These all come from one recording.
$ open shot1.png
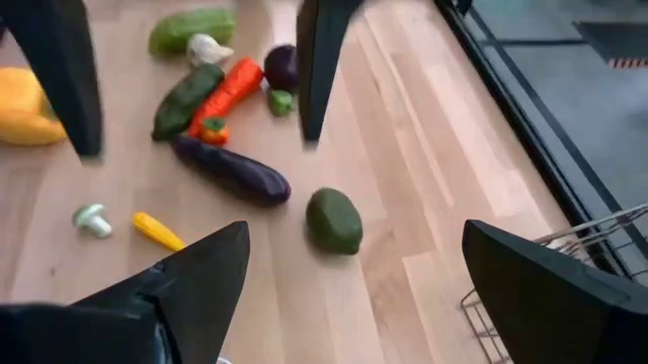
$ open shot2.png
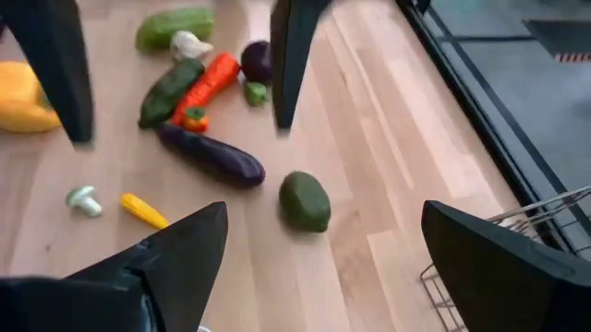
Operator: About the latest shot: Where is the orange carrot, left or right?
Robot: Left
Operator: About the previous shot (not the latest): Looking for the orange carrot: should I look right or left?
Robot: Left
